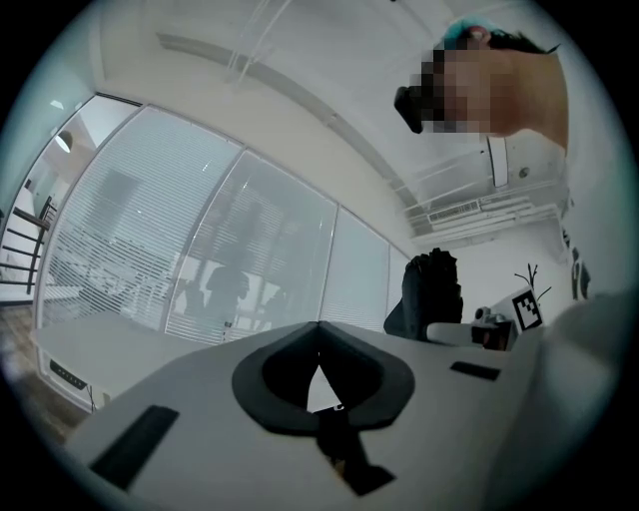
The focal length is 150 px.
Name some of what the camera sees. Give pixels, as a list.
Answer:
- umbrella [432,289]

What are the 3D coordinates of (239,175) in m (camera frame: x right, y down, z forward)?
(-0.603, -0.595, 0.976)

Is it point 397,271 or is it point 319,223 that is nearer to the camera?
point 319,223

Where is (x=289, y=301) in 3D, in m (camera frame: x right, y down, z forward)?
(-0.226, 0.353, 1.071)

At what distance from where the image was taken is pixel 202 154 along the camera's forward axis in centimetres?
80.4

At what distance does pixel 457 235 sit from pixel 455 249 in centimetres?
39.5

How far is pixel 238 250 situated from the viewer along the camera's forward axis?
0.916 metres

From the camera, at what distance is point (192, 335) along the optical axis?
2.118ft

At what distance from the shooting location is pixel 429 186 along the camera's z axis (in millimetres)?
2209

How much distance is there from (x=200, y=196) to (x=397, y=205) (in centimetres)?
302.2

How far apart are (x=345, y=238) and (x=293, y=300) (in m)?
0.841

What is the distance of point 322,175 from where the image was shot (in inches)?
58.95

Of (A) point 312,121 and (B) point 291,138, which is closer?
(B) point 291,138

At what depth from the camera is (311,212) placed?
1.334m

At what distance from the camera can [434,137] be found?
1474 millimetres

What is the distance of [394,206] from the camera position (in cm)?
255.5

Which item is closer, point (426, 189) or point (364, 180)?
point (364, 180)

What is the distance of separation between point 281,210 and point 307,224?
255 millimetres
